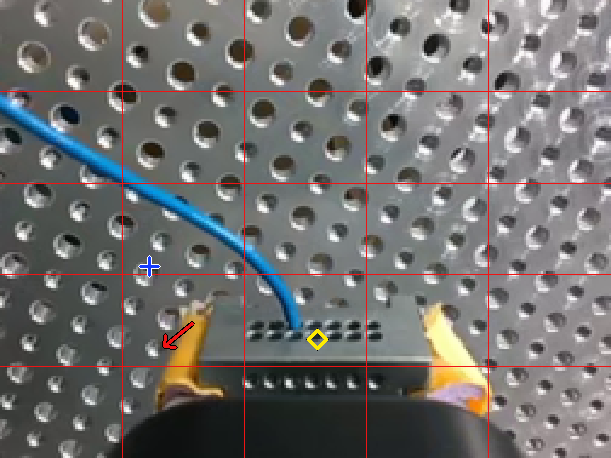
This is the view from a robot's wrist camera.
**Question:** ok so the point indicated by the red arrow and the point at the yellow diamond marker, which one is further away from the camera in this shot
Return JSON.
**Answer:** {"result": "point indicated by the red arrow"}

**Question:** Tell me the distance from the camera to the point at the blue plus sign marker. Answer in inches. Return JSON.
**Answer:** {"result_in": 9.1}

